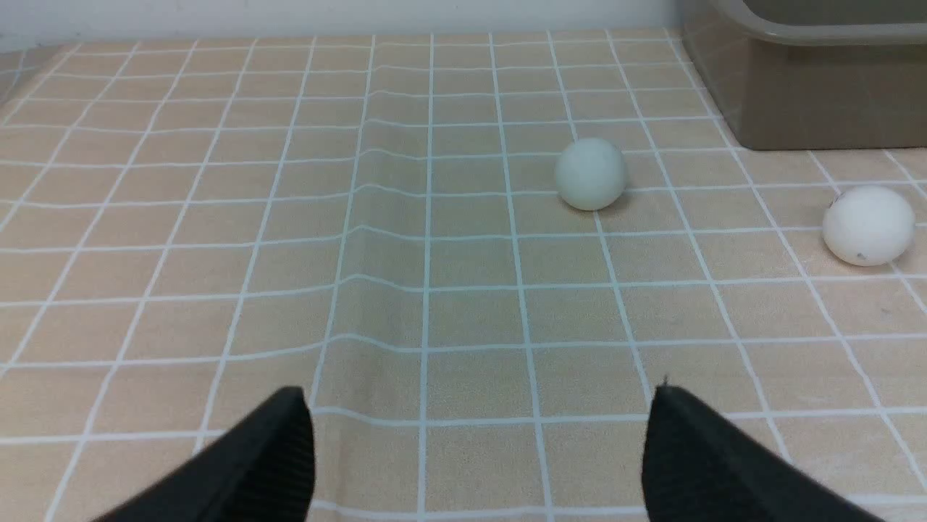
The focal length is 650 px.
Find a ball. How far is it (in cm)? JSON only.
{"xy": [590, 171], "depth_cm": 34.8}
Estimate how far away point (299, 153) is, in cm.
41.6
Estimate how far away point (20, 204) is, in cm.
37.5
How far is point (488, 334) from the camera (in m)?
0.306
